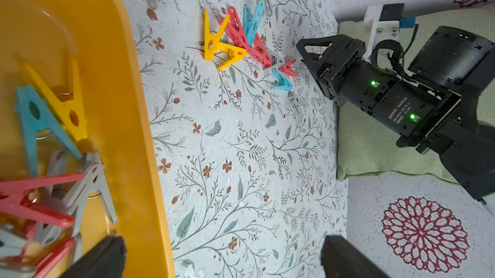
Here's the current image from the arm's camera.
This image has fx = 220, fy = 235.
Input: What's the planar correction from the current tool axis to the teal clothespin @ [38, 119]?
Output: Left: 12.4 centimetres / up: 2.4 centimetres.
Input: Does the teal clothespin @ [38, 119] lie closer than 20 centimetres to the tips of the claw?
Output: Yep.
